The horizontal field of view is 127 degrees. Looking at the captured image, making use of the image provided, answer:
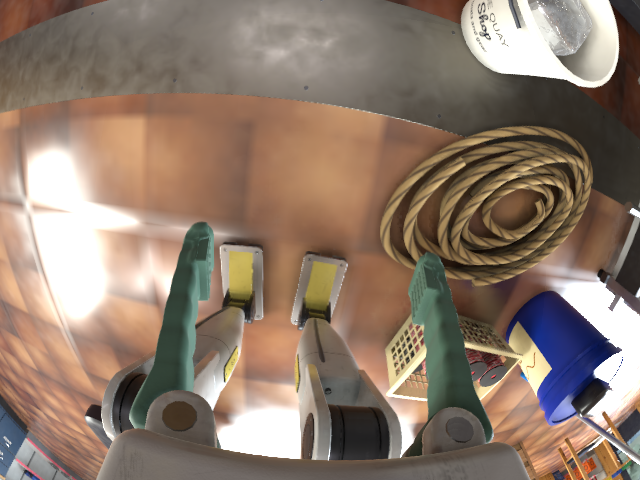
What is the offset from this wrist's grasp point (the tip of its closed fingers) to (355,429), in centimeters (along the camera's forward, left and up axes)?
(5.7, -3.6, -16.8)

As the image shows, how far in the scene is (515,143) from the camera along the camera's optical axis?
0.573m

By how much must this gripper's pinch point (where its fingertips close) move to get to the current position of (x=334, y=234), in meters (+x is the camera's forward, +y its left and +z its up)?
(0.513, -0.037, 0.026)

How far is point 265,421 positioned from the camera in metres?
1.043

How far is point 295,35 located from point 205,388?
0.642 m

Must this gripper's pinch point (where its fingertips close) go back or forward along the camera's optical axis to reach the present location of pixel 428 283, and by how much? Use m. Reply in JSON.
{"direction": "back", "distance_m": 0.032}

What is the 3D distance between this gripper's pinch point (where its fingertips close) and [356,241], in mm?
530

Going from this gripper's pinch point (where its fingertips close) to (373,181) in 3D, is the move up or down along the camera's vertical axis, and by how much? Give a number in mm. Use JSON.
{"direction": "up", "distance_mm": 144}

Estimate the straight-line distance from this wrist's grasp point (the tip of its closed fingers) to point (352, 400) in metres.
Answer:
0.272

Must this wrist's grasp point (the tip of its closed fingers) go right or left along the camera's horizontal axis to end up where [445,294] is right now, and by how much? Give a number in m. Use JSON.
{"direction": "right", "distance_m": 0.068}

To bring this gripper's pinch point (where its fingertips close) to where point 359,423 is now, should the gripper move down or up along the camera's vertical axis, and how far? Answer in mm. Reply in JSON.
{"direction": "down", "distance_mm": 165}

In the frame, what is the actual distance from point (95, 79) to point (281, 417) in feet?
4.324

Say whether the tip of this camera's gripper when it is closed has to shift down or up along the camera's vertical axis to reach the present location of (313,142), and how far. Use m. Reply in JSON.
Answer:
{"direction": "up", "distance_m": 0.222}

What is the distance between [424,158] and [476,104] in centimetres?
19.0

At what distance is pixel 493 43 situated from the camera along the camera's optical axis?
15.70 inches

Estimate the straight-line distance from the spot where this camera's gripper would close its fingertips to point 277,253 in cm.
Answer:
54.2

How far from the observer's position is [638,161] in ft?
1.903

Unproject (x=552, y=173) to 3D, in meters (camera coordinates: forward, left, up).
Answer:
(0.580, -0.617, 0.177)

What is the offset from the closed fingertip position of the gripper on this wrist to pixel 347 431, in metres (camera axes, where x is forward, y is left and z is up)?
(0.053, -0.028, -0.167)

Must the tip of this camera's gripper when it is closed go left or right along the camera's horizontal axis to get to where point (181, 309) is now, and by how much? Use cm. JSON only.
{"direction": "left", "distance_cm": 5.0}
